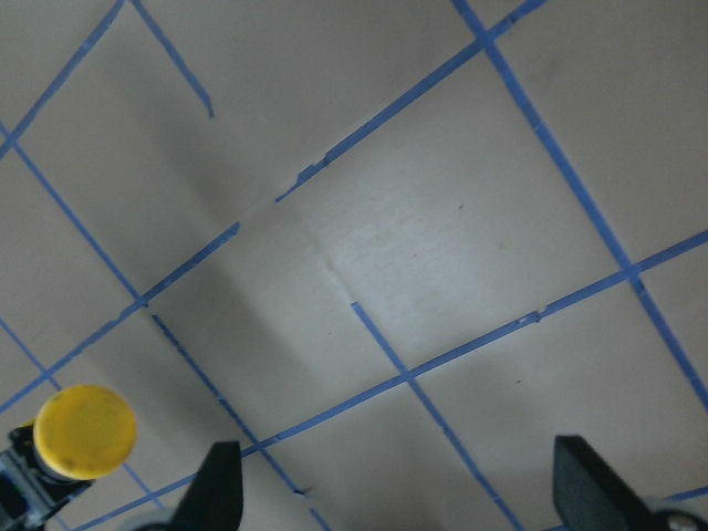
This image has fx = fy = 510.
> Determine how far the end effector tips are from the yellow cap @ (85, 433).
25.2 cm.
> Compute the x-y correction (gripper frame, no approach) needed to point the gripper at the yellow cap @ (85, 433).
Left 18.4 cm / down 6.7 cm.
